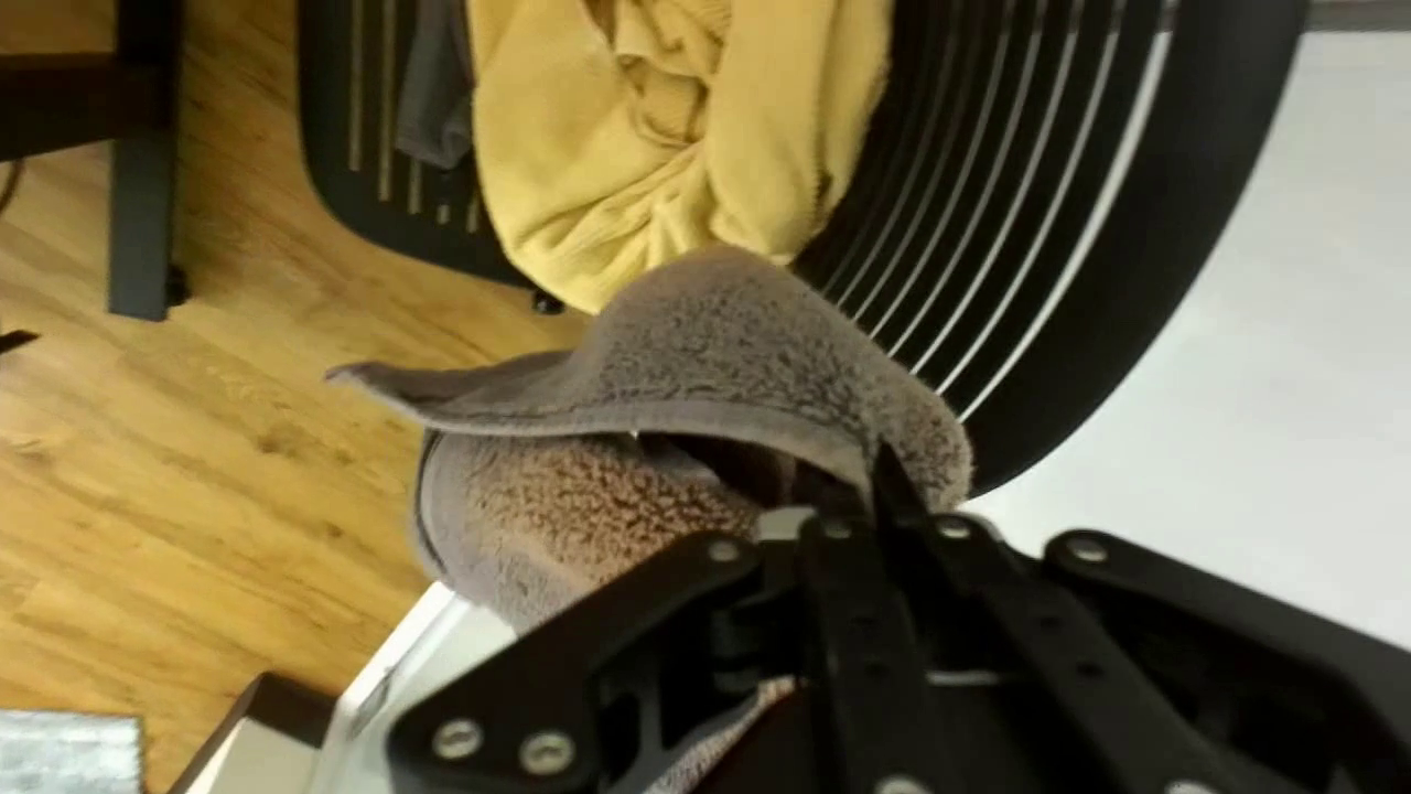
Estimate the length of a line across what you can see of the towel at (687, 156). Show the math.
True size ≈ 31.0 cm
Endpoints: (476, 156), (857, 156)
Size in the image = 857 − 476 = 381 px
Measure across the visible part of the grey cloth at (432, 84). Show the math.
True size ≈ 5.6 cm
Endpoints: (402, 84), (471, 84)
Size in the image = 471 − 402 = 69 px
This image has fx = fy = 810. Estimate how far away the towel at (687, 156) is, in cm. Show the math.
Depth = focal length × true size / size in the image = 810 × 31.0 / 381 = 65.9 cm
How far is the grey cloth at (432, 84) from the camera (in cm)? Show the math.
Depth = focal length × true size / size in the image = 810 × 5.6 / 69 = 65.7 cm
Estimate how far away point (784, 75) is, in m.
0.57
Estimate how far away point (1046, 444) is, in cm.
42.2
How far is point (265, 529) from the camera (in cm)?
140.1
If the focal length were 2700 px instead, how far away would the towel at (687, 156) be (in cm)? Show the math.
Depth = focal length × true size / size in the image = 2700 × 31.0 / 381 = 219.7 cm
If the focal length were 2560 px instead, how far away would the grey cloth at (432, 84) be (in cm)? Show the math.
Depth = focal length × true size / size in the image = 2560 × 5.6 / 69 = 207.8 cm
